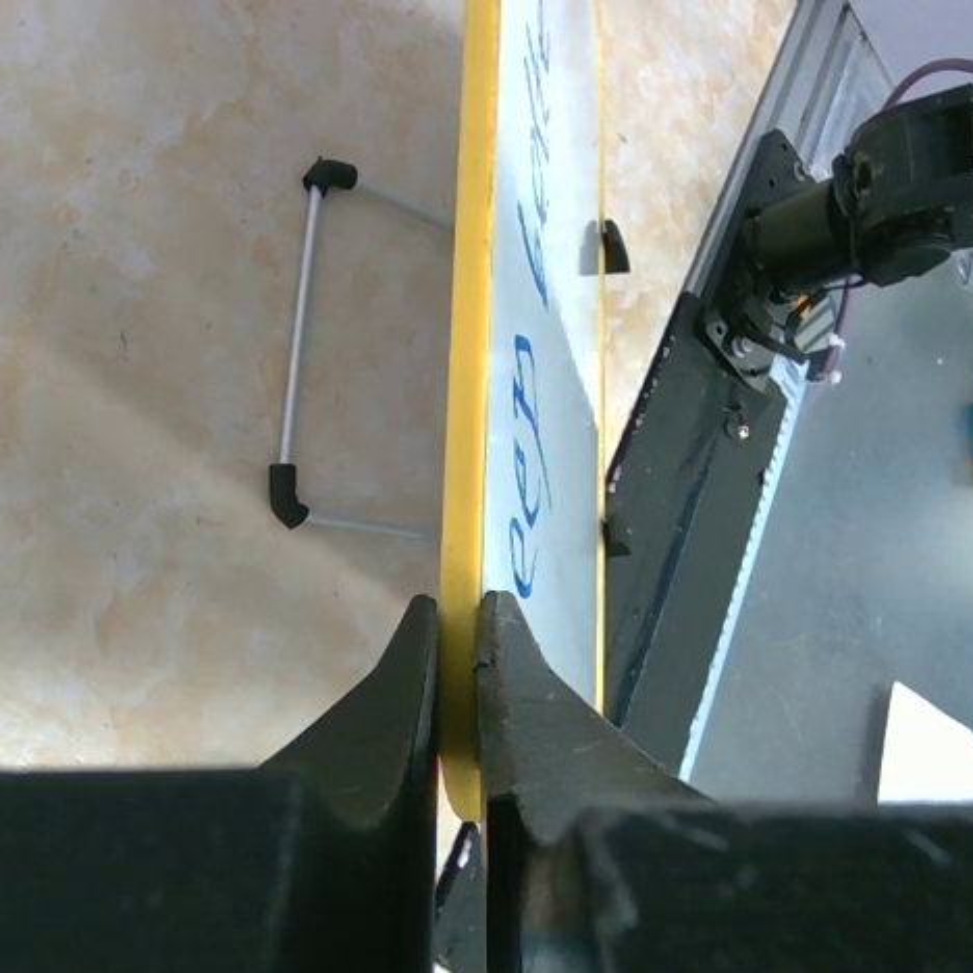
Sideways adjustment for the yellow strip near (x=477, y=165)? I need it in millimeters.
right 2 mm
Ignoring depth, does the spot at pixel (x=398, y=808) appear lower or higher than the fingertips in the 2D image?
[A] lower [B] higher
A
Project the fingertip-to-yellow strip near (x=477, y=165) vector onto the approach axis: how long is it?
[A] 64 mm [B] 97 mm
A
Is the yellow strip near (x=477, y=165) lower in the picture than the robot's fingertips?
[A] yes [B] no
B
